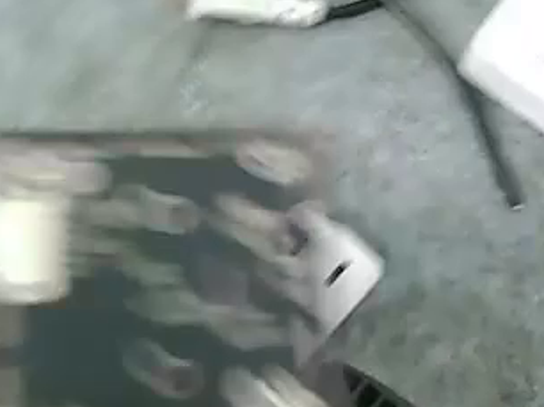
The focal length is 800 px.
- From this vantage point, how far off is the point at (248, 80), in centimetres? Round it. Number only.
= 25
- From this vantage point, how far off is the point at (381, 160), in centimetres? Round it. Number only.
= 24
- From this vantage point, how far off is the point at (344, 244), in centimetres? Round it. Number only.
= 23
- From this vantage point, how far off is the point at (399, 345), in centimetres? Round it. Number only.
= 22
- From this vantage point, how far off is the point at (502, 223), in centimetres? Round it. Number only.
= 23
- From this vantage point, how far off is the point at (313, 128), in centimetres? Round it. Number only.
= 24
